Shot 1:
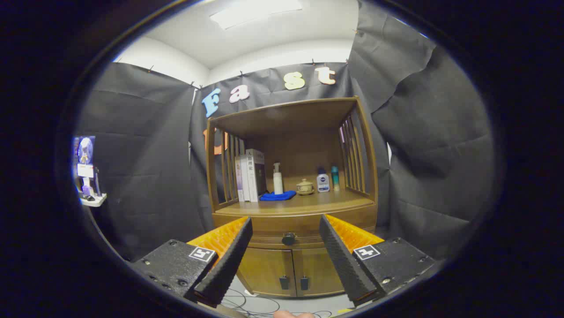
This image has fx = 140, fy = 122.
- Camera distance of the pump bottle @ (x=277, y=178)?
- Approx. 71.3 cm.
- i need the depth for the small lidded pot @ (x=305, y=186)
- Approx. 65.3 cm.
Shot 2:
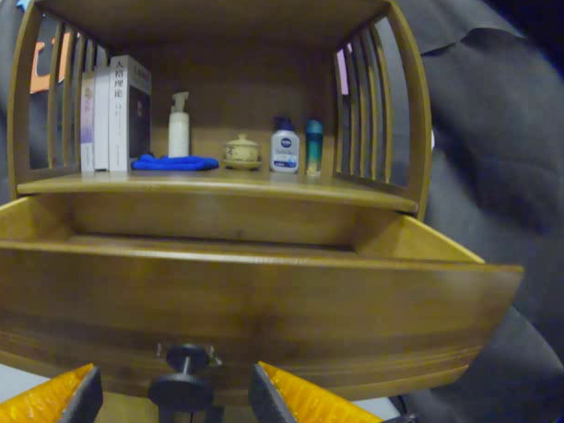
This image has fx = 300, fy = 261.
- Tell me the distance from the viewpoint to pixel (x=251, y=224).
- Approx. 46.1 cm.
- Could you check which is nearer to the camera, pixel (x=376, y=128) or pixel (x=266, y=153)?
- Pixel (x=376, y=128).
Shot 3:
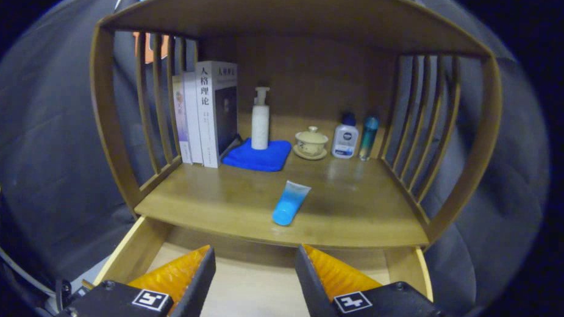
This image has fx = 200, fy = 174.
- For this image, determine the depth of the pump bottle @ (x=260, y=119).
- Approx. 48.2 cm.
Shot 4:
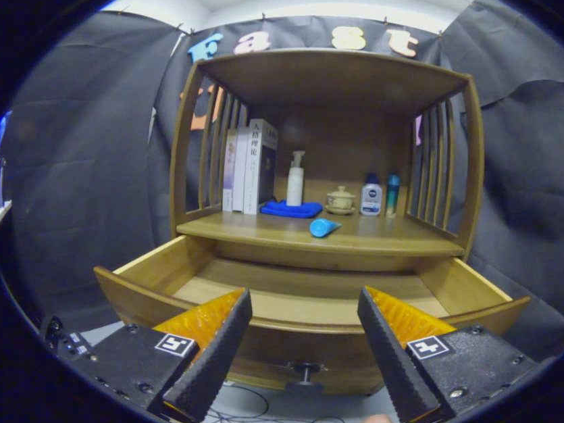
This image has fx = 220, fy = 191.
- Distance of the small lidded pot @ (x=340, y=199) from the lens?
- Approx. 56.3 cm.
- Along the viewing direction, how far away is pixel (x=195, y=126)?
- Approx. 97.2 cm.
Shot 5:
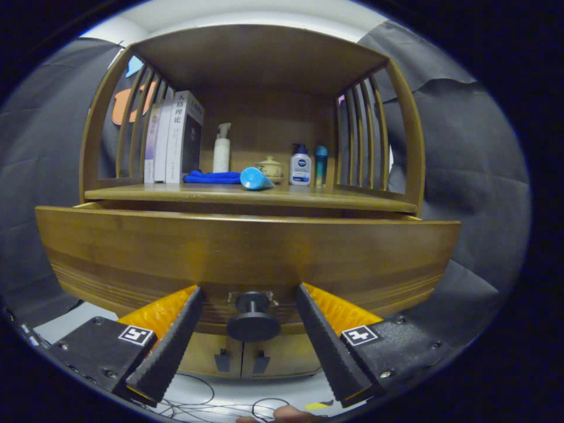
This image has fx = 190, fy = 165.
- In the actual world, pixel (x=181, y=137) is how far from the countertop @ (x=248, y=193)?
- Approx. 27.8 cm.
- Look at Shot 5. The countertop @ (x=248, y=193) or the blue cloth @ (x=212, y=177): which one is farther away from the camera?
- The blue cloth.
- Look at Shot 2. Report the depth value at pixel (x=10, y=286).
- Approx. 10.8 cm.
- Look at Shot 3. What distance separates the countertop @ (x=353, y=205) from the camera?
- Approx. 32.5 cm.
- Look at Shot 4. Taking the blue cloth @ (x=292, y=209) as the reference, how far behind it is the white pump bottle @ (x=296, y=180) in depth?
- Approx. 8.4 cm.
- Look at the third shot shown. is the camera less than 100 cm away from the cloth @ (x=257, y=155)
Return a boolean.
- True
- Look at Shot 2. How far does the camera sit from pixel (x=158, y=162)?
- Approx. 50.0 cm.
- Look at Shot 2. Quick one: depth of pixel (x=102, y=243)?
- Approx. 39.1 cm.
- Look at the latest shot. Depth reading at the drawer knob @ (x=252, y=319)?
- Approx. 10.0 cm.
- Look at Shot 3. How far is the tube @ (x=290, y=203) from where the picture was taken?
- Approx. 28.6 cm.
